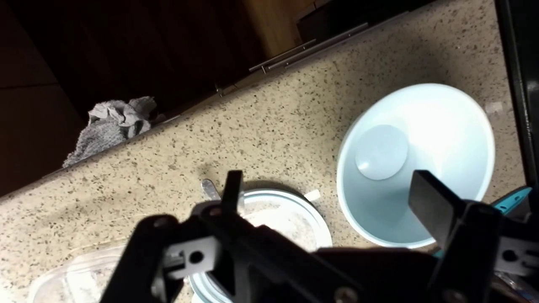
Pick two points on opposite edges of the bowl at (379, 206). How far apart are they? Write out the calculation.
Physical size ≈ 18.3 cm
Opposite edges: (348, 222), (479, 105)
Size in the image = √((479 − 348)² + (222 − 105)²) = 176 px
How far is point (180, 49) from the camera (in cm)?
114.1
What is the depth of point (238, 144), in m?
0.370
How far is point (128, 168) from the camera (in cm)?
35.4
